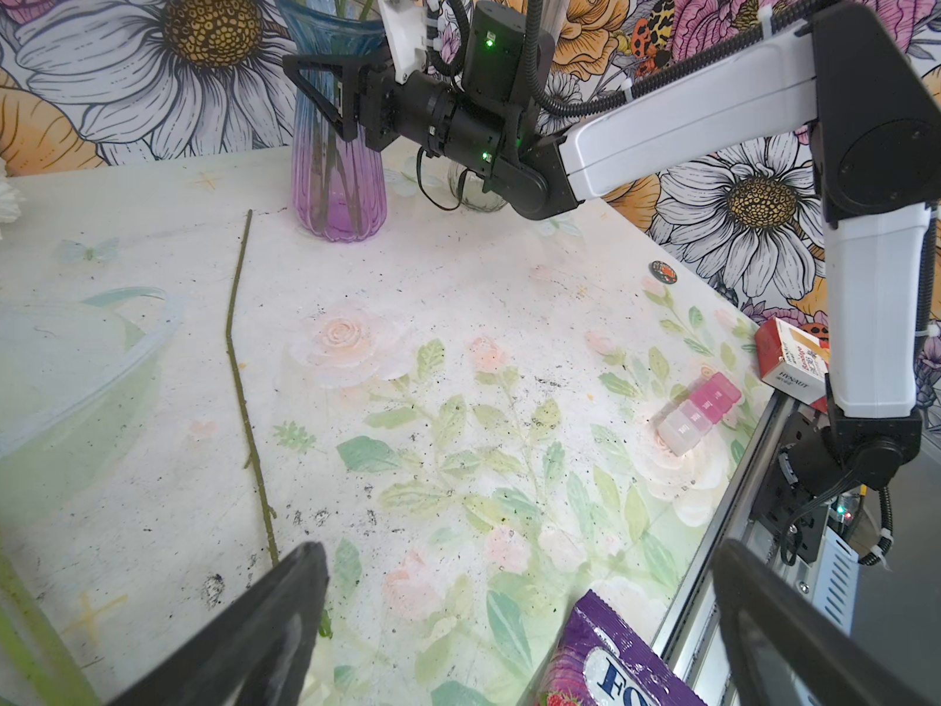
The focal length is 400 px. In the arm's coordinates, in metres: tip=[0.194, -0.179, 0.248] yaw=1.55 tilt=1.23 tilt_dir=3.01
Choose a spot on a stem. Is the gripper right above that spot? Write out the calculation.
Stem: at (254, 457)
Going straight down, the gripper lands at: (412, 674)
Gap right in the image: about -0.144 m
Gap up in the image: about 0.123 m
Image right, in the arm's axes = (cos(yaw), sin(yaw)) = (cos(1.55), sin(1.55)) = (0.021, 1.000)
Image up, in the arm's axes = (-sin(yaw), cos(yaw)) = (-1.000, 0.021)
Move = gap right * image right + gap up * image up = -0.144 * (0.021, 1.000) + 0.123 * (-1.000, 0.021) = (-0.126, -0.141) m
Goal = tip + move = (0.194, -0.179) + (-0.126, -0.141) = (0.068, -0.320) m
Length of the move = sqrt((-0.126)^2 + (-0.141)^2) = 0.189 m
Lined up (within 0.02 m)? 0.189 >= 0.02, so no
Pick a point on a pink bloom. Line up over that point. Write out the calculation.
Pink bloom: at (506, 548)
Going straight down, the gripper lands at: (412, 674)
Gap right in the image: about 0.063 m
Gap up in the image: about 0.078 m
Image right, in the arm's axes = (cos(yaw), sin(yaw)) = (cos(1.55), sin(1.55)) = (0.021, 1.000)
Image up, in the arm's axes = (-sin(yaw), cos(yaw)) = (-1.000, 0.021)
Move = gap right * image right + gap up * image up = 0.063 * (0.021, 1.000) + 0.078 * (-1.000, 0.021) = (-0.077, 0.065) m
Goal = tip + move = (0.194, -0.179) + (-0.077, 0.065) = (0.117, -0.114) m
Length of the move = sqrt((-0.077)^2 + 0.065^2) = 0.101 m
Lined up already (within 0.02 m)? 0.101 >= 0.02, so no
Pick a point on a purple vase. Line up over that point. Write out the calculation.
Purple vase: at (337, 170)
Going straight down, the gripper lands at: (412, 674)
Gap right in the image: about -0.157 m
Gap up in the image: about 0.392 m
Image right, in the arm's axes = (cos(yaw), sin(yaw)) = (cos(1.55), sin(1.55)) = (0.021, 1.000)
Image up, in the arm's axes = (-sin(yaw), cos(yaw)) = (-1.000, 0.021)
Move = gap right * image right + gap up * image up = -0.157 * (0.021, 1.000) + 0.392 * (-1.000, 0.021) = (-0.395, -0.149) m
Goal = tip + move = (0.194, -0.179) + (-0.395, -0.149) = (-0.201, -0.328) m
Length of the move = sqrt((-0.395)^2 + (-0.149)^2) = 0.422 m
Lined up already (within 0.02 m)? 0.422 >= 0.02, so no
